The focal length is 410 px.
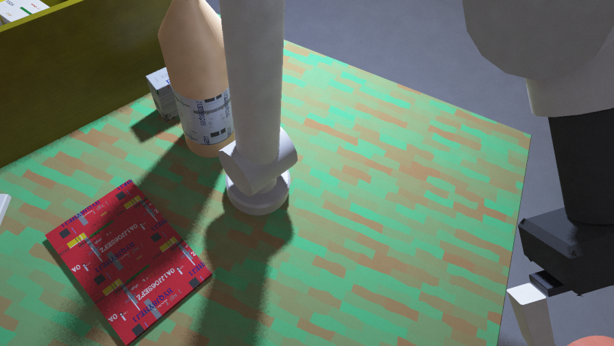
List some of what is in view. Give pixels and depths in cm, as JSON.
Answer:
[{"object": "book", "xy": [129, 259], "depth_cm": 60.1}]

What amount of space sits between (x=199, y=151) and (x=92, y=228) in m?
0.199

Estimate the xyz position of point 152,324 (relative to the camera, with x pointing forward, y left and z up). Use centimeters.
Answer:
(57.0, 21.3, -20.9)

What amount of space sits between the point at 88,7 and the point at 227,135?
26.1cm

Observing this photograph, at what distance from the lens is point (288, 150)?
0.589m

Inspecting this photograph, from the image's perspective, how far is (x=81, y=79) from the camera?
641 millimetres

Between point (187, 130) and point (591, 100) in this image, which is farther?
point (187, 130)

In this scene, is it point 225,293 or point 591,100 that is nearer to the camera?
point 591,100

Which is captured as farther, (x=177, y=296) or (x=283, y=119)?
(x=283, y=119)

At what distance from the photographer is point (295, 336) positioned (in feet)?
1.912

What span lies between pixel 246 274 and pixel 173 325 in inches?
4.76

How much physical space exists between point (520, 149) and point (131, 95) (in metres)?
0.729

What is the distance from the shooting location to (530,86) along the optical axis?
25.0cm

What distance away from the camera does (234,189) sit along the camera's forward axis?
0.645m

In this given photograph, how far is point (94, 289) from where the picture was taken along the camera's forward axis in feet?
1.892

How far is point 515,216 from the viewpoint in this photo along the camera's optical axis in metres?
0.716

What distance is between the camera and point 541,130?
6.660 feet

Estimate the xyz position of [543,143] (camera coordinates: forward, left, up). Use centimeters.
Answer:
(199.1, -114.2, 14.4)
